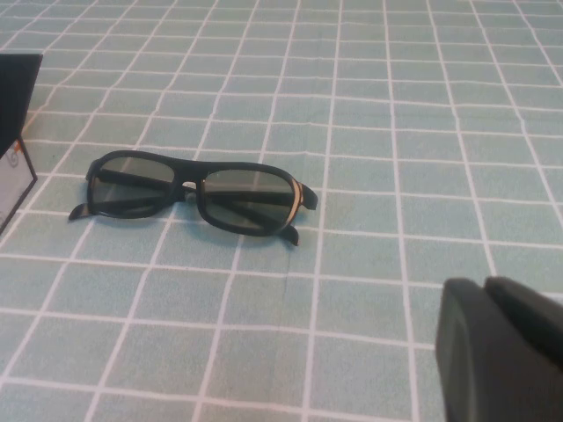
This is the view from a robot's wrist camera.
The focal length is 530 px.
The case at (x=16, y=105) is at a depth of 34 cm.
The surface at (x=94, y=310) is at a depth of 28 cm.
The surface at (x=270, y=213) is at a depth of 32 cm.
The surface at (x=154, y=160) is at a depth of 36 cm.
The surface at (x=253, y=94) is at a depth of 45 cm.
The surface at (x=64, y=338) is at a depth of 27 cm.
